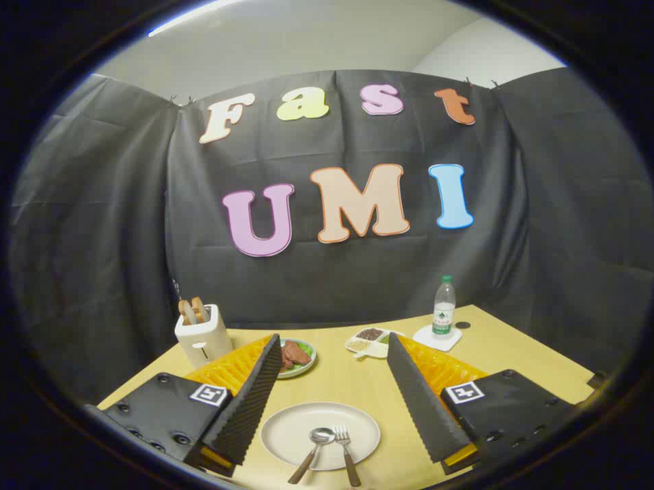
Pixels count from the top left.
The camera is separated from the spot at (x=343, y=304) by 0.89 meters.
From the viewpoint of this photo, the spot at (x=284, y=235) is 0.88 meters away.
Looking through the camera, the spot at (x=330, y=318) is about 0.89 meters away.
